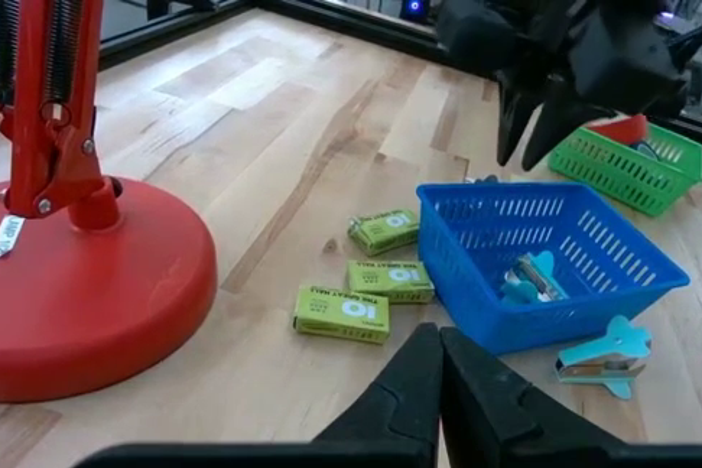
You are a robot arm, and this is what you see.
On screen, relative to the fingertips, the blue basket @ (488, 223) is higher.
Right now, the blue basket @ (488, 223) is 271 mm from the gripper tips.
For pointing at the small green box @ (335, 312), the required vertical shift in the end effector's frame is down.
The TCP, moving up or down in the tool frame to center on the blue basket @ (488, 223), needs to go 38 mm down.
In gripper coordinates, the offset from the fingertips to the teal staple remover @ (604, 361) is 130 mm right, 112 mm down and 176 mm forward.
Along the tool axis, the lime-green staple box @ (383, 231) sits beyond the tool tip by 255 mm.
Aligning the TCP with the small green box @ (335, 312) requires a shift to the left.
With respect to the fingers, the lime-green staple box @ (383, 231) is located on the left.
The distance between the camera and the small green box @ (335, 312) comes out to 299 mm.
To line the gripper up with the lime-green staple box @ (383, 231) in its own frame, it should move 20 mm left and 44 mm down.
